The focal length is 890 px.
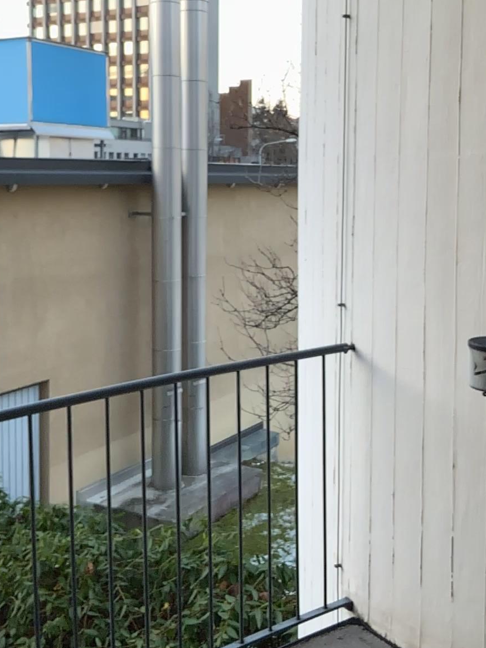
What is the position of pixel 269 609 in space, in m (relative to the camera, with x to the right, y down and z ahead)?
(0.09, 0.98, 3.20)

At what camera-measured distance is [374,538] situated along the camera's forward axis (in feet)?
10.7

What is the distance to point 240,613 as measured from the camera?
3.15m

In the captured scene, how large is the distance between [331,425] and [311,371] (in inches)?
9.4

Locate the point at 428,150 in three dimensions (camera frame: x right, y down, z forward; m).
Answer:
(0.61, -0.57, 2.89)

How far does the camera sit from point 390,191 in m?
3.05

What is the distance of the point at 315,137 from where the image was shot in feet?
11.6

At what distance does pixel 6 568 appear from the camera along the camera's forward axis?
2536 mm

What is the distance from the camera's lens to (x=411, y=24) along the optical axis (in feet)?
9.45

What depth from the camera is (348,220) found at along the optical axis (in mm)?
3307

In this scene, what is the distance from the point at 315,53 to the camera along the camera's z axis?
11.4ft

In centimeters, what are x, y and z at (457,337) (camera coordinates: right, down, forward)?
(69, 4, 290)

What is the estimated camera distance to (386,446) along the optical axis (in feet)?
10.5
